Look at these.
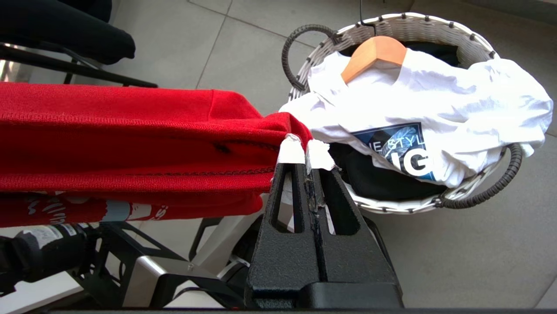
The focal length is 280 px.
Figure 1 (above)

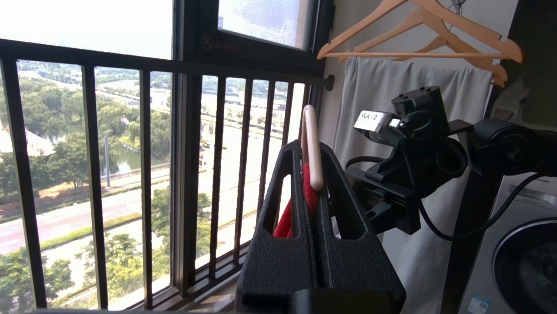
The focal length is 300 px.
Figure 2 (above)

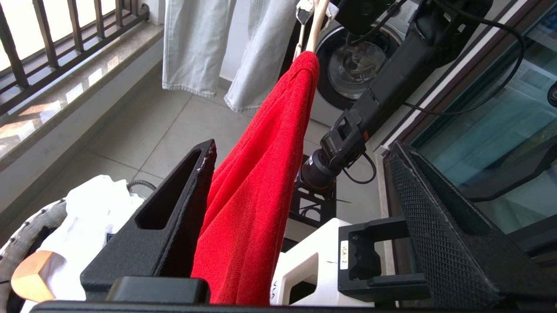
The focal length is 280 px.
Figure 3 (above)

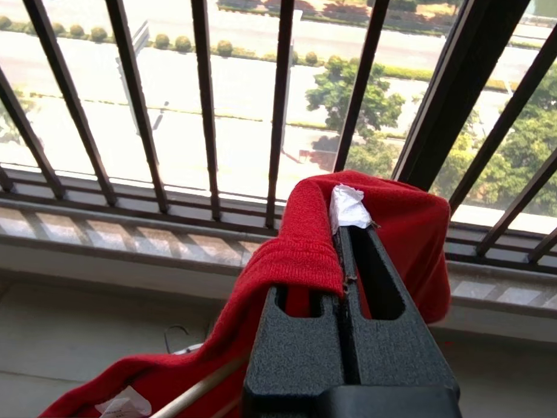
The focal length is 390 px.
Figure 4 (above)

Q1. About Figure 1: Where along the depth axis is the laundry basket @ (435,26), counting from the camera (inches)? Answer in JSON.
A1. {"result_in": 18.9}

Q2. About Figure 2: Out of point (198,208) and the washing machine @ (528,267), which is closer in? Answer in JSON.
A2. {"result": "point (198,208)"}

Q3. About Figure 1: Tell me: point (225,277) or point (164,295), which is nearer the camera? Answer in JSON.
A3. {"result": "point (164,295)"}

